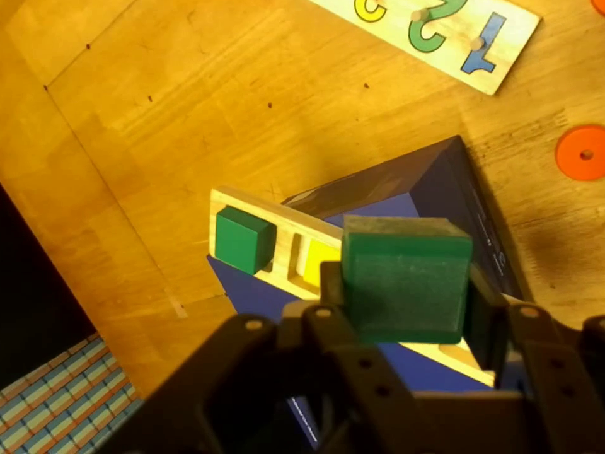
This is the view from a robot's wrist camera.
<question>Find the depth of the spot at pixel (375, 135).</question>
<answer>That's 0.371 m.</answer>
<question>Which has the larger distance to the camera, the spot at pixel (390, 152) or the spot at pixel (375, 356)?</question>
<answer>Looks like the spot at pixel (390, 152).</answer>
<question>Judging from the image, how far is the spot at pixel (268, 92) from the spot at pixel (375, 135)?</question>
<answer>approx 0.103 m</answer>
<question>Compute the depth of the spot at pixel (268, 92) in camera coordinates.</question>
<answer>Roughly 0.403 m.</answer>
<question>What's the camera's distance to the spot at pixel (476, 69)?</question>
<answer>Around 0.305 m.</answer>
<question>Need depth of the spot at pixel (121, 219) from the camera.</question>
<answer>The spot at pixel (121, 219) sits about 0.580 m away.</answer>
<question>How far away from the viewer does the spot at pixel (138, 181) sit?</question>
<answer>Its depth is about 0.534 m.</answer>
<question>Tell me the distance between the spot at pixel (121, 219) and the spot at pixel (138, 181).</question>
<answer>It comes to 0.073 m.</answer>
